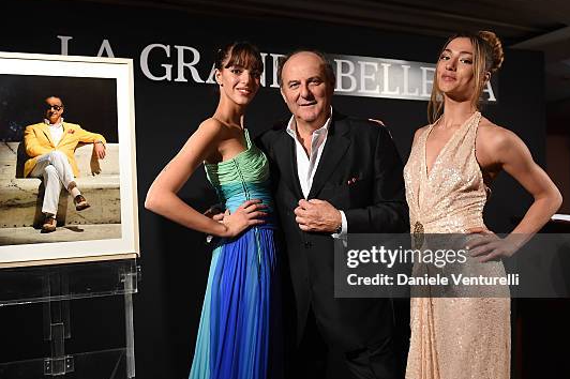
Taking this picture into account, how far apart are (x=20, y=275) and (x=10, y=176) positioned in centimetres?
41

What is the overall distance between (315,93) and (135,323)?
5.12ft

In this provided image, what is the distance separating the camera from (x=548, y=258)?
3460mm

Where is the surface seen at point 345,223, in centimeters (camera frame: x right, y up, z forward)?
(27, -15, 262)

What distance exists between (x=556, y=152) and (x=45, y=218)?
3.20 metres

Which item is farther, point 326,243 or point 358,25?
point 358,25

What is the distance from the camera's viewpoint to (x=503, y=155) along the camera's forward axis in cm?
243

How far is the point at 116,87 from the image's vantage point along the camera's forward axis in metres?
2.54

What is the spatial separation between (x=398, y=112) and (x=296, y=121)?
109cm

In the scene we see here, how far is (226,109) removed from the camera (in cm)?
267

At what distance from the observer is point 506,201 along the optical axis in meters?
3.74

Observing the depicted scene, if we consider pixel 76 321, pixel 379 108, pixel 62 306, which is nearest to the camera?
pixel 62 306

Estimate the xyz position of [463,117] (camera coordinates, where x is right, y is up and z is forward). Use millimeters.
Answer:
(769, 312, 2513)

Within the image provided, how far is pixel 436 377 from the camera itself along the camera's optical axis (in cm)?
247

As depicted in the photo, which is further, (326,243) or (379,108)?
(379,108)

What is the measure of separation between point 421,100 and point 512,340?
1586mm

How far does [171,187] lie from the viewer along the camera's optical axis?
2.53 m

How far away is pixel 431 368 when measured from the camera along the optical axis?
97.6 inches

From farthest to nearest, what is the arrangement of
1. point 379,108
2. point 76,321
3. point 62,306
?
point 379,108, point 76,321, point 62,306

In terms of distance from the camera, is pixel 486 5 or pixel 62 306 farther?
pixel 486 5

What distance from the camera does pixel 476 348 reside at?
2.37 meters

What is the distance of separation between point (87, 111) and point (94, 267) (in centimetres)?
67

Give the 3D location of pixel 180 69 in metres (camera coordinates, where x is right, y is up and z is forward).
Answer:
(-0.56, 0.65, 3.10)
